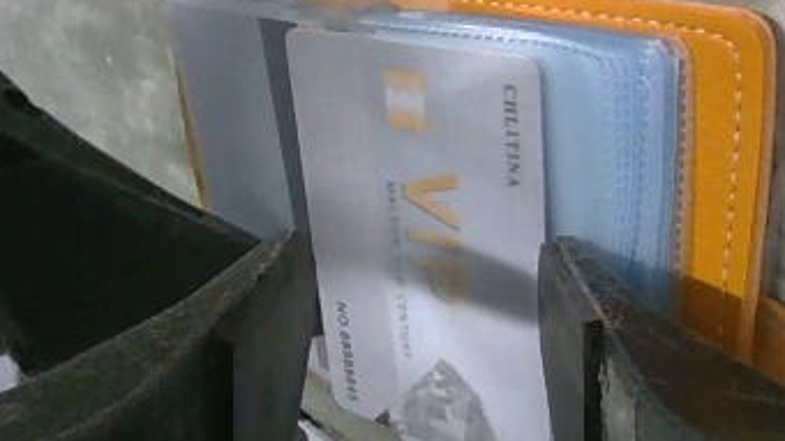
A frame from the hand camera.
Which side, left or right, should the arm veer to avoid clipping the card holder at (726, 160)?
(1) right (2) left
(2)
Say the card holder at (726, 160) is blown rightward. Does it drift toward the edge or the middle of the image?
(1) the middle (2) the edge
(2)
